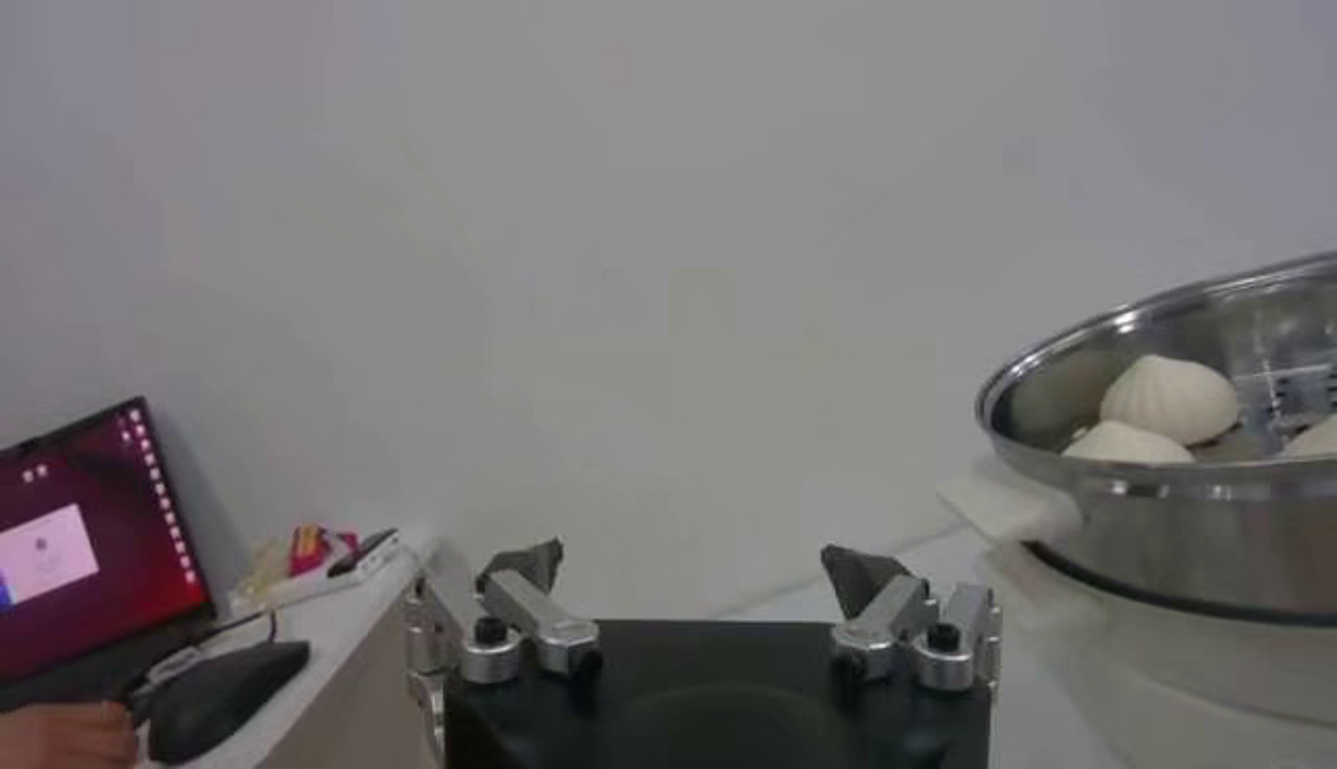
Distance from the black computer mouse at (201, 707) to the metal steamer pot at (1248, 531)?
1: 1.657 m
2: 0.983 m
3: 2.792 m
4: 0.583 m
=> 4
